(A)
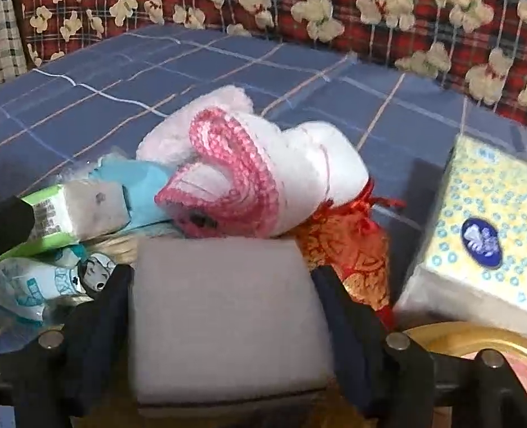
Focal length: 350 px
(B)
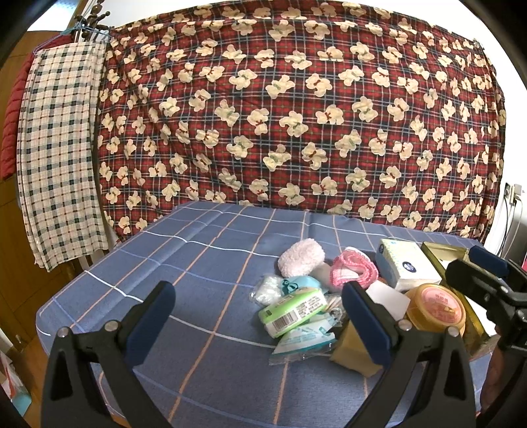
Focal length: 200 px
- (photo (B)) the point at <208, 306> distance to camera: 24.6 centimeters
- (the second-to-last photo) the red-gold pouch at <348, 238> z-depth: 15.5 centimeters
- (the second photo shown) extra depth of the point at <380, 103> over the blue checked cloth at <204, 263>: 6.7 centimeters
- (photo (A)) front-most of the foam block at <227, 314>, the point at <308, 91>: The foam block at <227, 314>
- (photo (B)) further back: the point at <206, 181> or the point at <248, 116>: The point at <206, 181>
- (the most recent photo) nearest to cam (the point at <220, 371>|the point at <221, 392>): The point at <221, 392>
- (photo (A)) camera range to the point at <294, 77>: 36.6 centimeters
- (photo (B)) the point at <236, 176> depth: 58.7 centimeters
